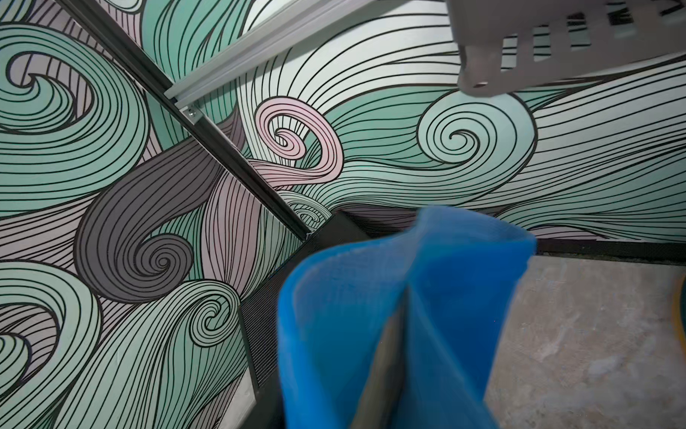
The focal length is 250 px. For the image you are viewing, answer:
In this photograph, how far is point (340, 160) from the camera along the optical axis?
450 millimetres

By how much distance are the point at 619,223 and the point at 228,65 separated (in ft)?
1.862

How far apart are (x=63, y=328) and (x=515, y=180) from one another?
26.14 inches

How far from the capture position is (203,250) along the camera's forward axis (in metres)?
0.514

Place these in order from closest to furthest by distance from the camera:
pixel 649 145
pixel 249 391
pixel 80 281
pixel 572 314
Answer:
pixel 249 391
pixel 649 145
pixel 572 314
pixel 80 281

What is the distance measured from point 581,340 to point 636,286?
93 mm

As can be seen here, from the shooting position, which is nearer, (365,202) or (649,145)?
(649,145)

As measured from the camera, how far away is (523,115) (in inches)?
11.16

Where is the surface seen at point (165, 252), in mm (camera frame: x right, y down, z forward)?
(-319, 63, 466)

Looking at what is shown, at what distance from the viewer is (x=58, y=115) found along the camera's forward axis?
36.6 cm

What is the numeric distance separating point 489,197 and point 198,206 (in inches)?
20.67

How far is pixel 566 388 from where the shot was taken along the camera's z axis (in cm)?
27.8

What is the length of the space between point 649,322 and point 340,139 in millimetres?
439

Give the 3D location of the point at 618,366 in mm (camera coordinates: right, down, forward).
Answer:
(303, 156, 269)

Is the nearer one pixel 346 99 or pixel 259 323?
pixel 346 99

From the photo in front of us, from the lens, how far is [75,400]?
0.377 meters

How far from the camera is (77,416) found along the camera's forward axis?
0.379 m

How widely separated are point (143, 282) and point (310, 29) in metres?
0.453

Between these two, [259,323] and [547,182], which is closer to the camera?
[547,182]

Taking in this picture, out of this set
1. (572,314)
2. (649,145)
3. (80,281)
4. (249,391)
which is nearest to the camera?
(249,391)

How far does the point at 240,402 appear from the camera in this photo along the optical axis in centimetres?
6.9

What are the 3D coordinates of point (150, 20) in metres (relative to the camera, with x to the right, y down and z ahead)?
(-0.277, -0.261, 0.373)

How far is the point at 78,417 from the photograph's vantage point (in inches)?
14.94
